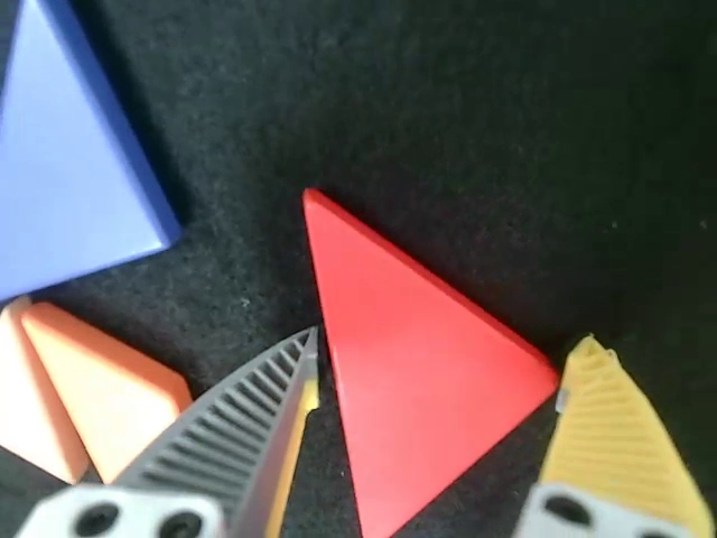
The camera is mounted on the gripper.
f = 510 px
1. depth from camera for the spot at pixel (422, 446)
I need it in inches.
4.6in
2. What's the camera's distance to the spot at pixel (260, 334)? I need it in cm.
11.0cm
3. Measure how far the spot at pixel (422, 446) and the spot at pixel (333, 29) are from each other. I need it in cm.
9.0cm
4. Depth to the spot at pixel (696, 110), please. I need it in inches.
3.5in
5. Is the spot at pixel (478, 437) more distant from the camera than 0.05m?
Yes
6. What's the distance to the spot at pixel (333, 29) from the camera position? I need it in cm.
8.5cm
